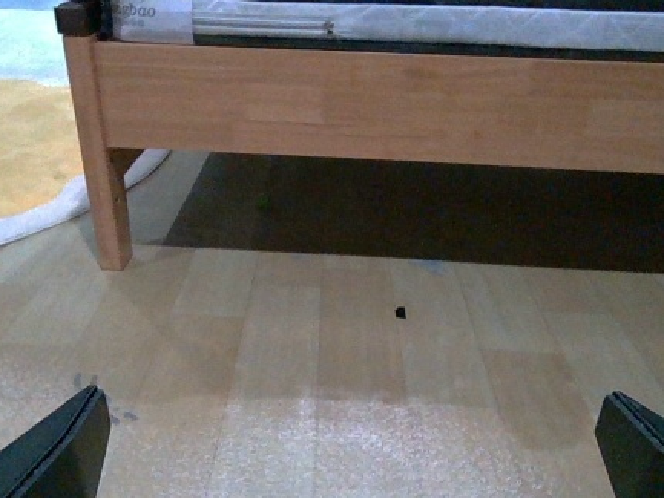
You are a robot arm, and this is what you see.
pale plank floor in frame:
Yes.
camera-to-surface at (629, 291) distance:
114.3 centimeters.
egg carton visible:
No.
